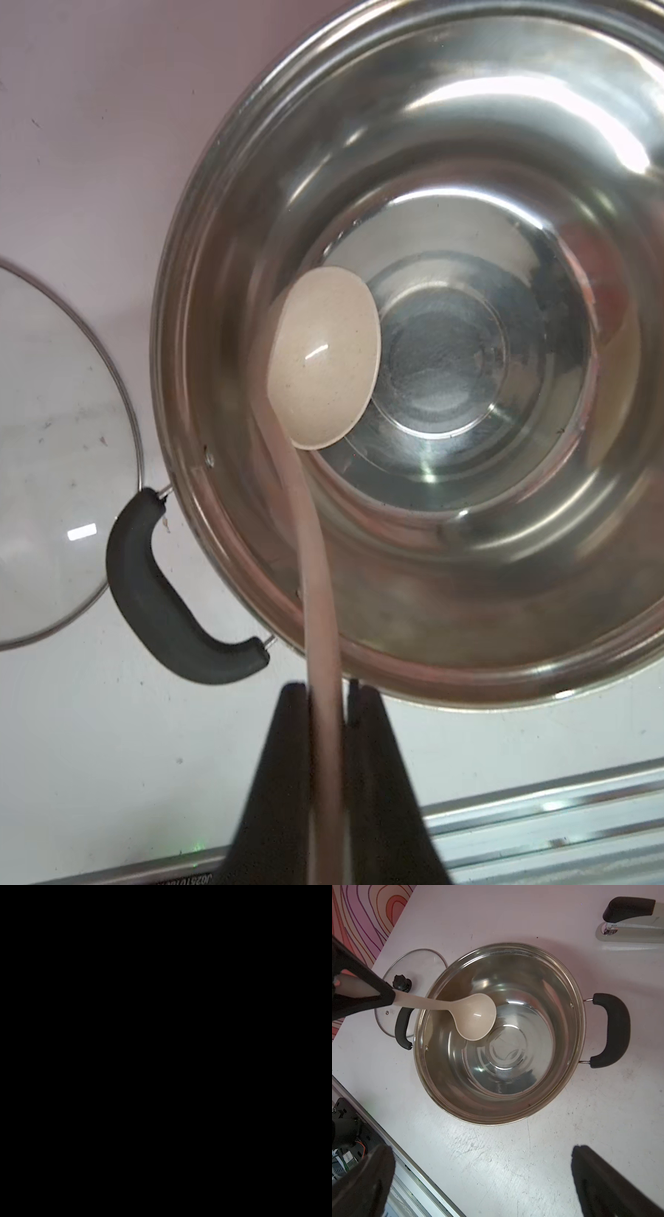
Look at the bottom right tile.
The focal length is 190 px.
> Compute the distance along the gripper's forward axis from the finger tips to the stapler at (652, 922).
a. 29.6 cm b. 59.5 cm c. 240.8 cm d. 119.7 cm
a.
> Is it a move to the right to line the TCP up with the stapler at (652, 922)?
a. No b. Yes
b.
